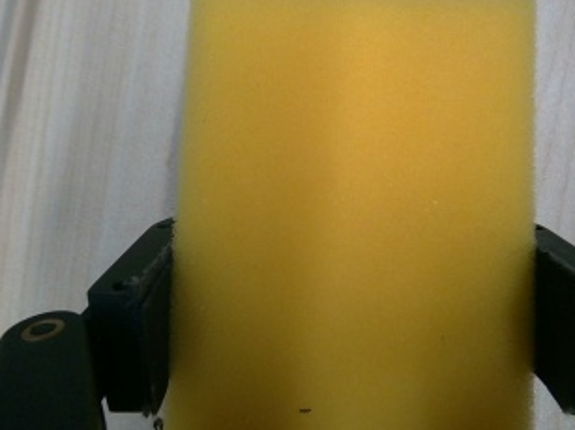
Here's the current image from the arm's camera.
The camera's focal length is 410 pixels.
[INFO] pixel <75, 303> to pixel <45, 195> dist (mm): 33
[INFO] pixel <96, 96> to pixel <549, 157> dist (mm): 135
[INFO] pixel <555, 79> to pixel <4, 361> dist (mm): 145
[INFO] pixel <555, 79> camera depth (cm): 11.6
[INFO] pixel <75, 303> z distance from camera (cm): 12.0
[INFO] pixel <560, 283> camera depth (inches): 2.7
